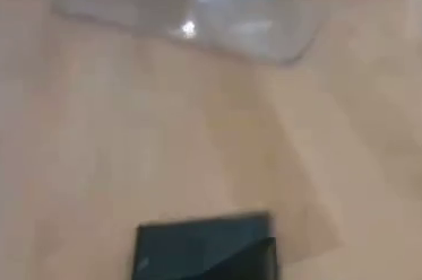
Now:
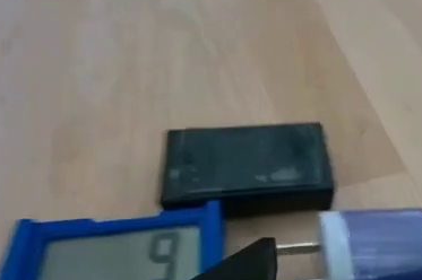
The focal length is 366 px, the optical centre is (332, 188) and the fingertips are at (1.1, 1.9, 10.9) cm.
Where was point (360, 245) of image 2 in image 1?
out of view
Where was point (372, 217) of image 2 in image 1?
out of view
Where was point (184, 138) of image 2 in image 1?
[153, 232]
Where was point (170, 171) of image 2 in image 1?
[140, 263]
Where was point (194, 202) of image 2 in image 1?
out of view
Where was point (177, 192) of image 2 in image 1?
out of view
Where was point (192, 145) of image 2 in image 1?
[160, 238]
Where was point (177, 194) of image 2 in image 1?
out of view
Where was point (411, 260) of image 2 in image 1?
out of view
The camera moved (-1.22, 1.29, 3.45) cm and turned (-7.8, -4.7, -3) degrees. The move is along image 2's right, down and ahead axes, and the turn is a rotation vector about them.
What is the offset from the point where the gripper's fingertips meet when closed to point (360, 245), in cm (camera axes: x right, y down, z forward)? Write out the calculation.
In image 1: out of view, so can't triangulate
Depth ≈ 10.7 cm
Right of the camera = (x - centre x) · depth / focal length = (360 - 332) · 10.7 / 366 = 0.8 cm
Down from the camera = (y - centre y) · depth / focal length = (245 - 188) · 10.7 / 366 = 1.7 cm
From the fingertips = (right, down, depth) - fingertips = (0.8, 1.7, 10.7) - (1.1, 1.9, 10.9) = (-0.3, -0.2, -0.2) cm
Between the fingers? yes
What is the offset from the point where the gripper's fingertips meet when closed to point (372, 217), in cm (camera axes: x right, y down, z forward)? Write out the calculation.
In image 1: out of view, so can't triangulate
Depth ≈ 11.5 cm
Right of the camera = (x - centre x) · depth / focal length = (372 - 332) · 11.5 / 366 = 1.3 cm
Down from the camera = (y - centre y) · depth / focal length = (217 - 188) · 11.5 / 366 = 0.9 cm
From the fingertips = (right, down, depth) - fingertips = (1.3, 0.9, 11.5) - (1.1, 1.9, 10.9) = (0.2, -1.0, 0.6) cm
Between the fingers? maybe
